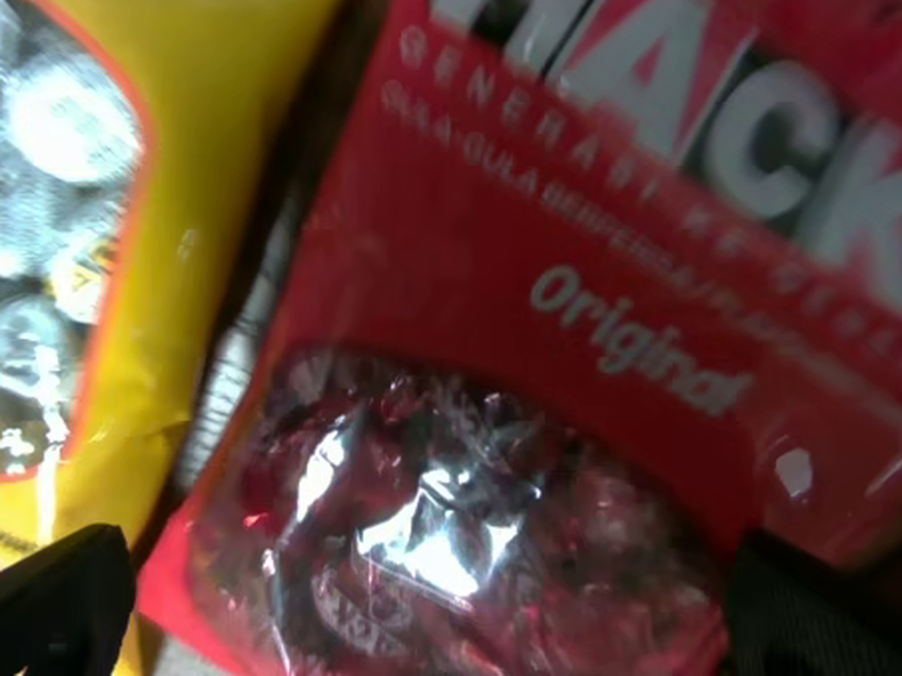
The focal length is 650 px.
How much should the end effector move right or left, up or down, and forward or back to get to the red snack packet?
31 millimeters to the right, 39 millimeters up and 3 millimeters forward to reach the red snack packet.
